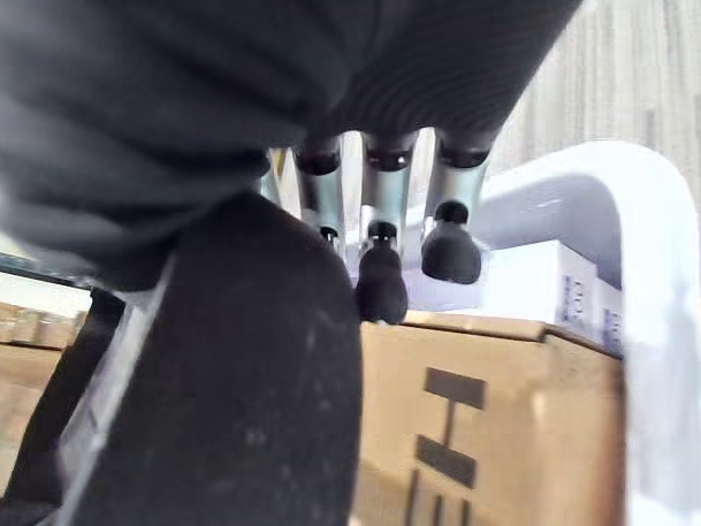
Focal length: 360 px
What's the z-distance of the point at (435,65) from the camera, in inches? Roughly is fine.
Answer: 3 in
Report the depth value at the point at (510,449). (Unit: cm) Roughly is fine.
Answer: 19 cm
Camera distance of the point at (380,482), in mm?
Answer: 248 mm
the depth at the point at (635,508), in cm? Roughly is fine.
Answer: 19 cm
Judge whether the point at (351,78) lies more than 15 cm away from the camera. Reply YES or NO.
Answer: NO
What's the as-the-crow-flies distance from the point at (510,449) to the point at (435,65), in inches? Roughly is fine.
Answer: 8 in
